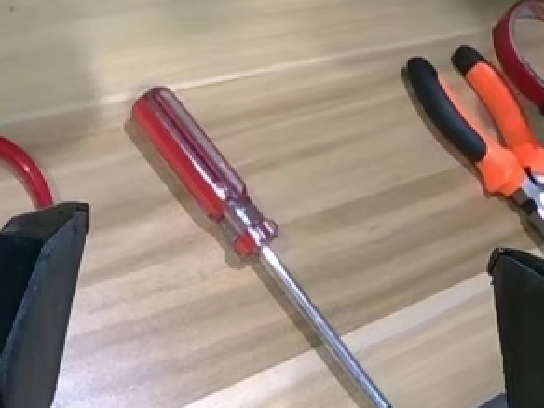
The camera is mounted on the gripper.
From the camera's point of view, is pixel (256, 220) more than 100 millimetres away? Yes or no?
Yes
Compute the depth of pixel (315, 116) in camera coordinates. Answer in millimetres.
Approximately 364 millimetres
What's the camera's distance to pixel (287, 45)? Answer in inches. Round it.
Approximately 15 inches
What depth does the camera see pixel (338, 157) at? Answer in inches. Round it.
Approximately 14 inches
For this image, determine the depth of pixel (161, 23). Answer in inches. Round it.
Approximately 14 inches
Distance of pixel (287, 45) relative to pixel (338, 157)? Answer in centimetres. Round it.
Approximately 7 centimetres
